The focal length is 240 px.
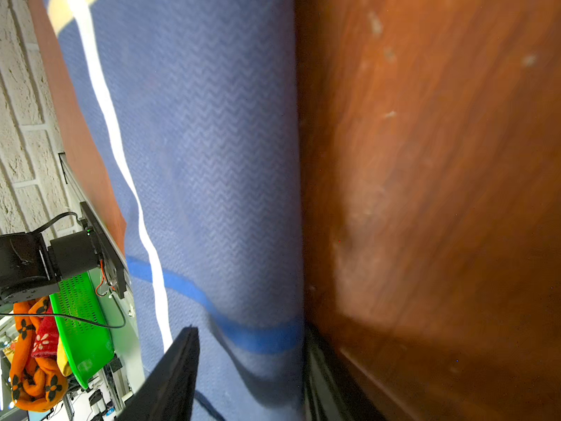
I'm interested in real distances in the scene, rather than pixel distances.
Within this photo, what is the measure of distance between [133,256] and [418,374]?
137 mm

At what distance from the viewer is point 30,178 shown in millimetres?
486

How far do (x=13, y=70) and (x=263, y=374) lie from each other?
2.259 ft

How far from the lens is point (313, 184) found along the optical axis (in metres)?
0.074

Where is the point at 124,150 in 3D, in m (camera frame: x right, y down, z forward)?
(-0.068, -0.025, 0.096)

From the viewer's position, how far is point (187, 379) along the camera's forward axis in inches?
2.62

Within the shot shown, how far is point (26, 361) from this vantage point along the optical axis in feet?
1.785

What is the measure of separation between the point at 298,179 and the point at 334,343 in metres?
0.057

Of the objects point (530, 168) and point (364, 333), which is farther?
point (364, 333)

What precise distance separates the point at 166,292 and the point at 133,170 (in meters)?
0.059

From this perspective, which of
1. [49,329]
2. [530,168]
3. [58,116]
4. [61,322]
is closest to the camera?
[530,168]

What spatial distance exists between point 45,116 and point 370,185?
0.706m

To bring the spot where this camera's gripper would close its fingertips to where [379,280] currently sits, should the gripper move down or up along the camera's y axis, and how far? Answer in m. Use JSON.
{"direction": "up", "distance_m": 0.032}

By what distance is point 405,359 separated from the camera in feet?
0.234

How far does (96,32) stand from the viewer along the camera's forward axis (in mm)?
76

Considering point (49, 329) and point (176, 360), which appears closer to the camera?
point (176, 360)

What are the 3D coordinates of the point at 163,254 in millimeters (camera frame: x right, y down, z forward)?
(-56, 20, 107)

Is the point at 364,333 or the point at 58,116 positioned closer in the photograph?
the point at 364,333

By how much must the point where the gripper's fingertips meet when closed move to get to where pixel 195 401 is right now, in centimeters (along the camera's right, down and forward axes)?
(-3.1, 3.9, 1.8)

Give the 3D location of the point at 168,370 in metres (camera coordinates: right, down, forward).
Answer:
(-0.034, 0.045, 0.068)

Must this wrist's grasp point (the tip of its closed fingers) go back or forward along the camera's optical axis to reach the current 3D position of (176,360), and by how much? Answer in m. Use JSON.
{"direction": "back", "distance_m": 0.024}

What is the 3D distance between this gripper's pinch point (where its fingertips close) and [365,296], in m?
0.049

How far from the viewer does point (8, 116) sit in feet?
1.372

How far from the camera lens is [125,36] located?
6.4cm

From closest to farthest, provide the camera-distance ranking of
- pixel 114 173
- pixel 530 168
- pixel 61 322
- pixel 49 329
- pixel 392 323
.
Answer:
1. pixel 530 168
2. pixel 392 323
3. pixel 114 173
4. pixel 61 322
5. pixel 49 329

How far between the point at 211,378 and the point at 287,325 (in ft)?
0.176

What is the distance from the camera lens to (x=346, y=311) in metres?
0.079
